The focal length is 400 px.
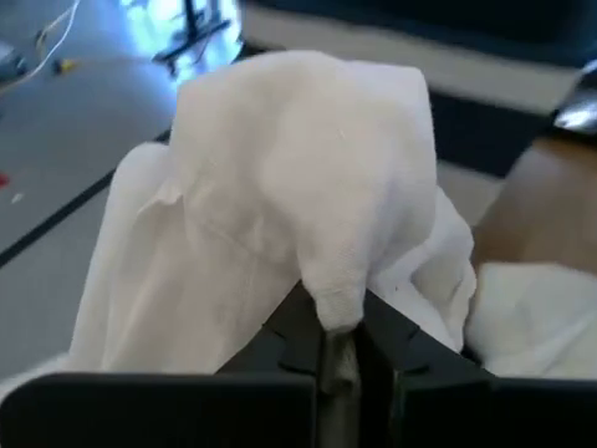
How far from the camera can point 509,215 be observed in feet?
1.686

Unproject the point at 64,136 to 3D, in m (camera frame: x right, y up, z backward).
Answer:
(-1.444, 0.539, -2.397)

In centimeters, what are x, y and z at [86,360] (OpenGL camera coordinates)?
(-7.4, -4.7, -13.5)

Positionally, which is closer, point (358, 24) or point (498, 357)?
point (358, 24)

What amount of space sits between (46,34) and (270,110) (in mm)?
4326

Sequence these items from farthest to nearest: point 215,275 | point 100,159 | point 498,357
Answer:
point 100,159, point 498,357, point 215,275

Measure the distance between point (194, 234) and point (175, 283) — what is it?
1.7 centimetres

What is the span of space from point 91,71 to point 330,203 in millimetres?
3443

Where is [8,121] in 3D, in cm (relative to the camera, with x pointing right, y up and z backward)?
(-190.3, 67.2, -252.8)

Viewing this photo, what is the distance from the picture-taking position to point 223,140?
4.36 inches

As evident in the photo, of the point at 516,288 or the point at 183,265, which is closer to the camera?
the point at 183,265

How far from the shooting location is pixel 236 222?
11.1 centimetres

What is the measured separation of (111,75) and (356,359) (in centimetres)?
335.1

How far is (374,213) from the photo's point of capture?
0.092 m

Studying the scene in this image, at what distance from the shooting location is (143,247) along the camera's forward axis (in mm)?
126

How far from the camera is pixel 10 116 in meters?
2.561

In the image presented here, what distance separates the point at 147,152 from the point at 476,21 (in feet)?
1.130

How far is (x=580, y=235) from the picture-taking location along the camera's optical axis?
49.1 cm

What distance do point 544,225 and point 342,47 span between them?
14.12 inches

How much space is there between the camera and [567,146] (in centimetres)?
61.1

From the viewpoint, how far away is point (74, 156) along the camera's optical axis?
2261 millimetres

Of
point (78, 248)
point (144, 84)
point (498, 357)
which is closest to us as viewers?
point (498, 357)

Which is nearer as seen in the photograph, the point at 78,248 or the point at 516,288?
the point at 516,288
